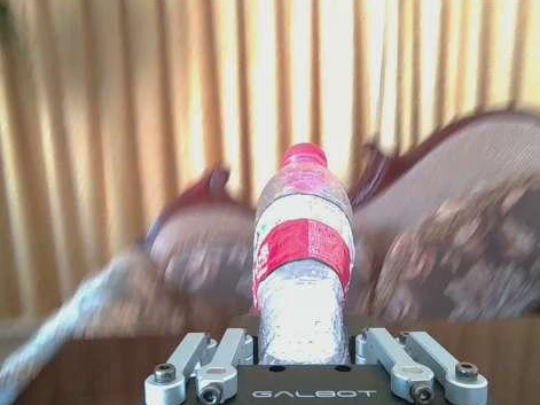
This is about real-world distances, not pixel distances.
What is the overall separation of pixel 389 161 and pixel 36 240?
67.36 inches

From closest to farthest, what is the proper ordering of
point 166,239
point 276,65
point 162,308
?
point 162,308 → point 166,239 → point 276,65

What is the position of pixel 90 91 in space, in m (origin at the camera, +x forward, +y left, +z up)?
(2.131, 0.837, 0.517)

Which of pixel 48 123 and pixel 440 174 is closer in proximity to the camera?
pixel 440 174

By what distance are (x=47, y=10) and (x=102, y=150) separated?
2.140ft

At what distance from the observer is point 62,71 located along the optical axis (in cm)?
210.7

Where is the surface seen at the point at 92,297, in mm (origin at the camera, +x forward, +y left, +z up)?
(1226, 484, -260)

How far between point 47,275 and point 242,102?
129.8 cm

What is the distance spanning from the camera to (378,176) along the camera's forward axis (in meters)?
1.71

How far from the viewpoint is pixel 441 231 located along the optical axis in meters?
1.46

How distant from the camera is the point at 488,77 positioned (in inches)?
86.99

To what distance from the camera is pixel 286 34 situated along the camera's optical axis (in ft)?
6.92

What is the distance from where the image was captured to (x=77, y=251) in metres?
2.25

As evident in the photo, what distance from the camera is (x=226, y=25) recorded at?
2.10 metres

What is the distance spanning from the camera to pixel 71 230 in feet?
7.29

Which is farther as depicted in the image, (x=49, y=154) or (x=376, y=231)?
(x=49, y=154)

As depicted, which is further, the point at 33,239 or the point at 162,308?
the point at 33,239

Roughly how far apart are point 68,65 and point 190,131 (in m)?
0.62

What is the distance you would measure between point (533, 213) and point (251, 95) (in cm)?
129.5

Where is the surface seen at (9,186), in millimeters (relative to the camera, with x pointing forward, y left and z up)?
(2163, 1240, 75)

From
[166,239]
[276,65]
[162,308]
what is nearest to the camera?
[162,308]

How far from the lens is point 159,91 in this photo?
7.047 feet

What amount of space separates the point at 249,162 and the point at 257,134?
0.14 meters
